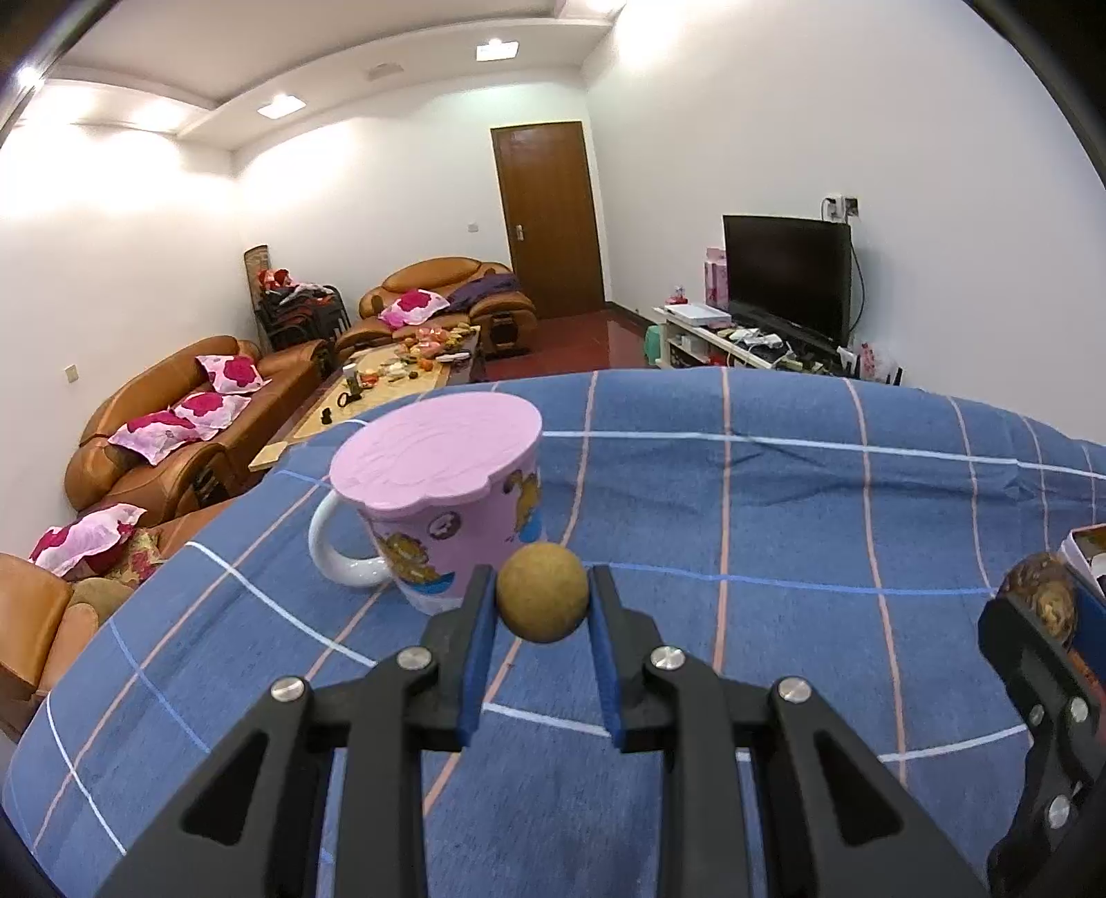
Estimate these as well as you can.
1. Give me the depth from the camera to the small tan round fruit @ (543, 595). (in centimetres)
approx. 10.2 centimetres
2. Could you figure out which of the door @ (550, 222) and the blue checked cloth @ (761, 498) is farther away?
the door
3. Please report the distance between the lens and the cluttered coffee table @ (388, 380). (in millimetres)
approx. 1648 millimetres
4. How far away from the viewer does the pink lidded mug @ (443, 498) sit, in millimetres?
approx. 151 millimetres
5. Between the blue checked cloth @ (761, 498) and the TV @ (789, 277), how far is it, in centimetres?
approx. 159.9 centimetres
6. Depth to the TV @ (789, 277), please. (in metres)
approx. 1.326 metres
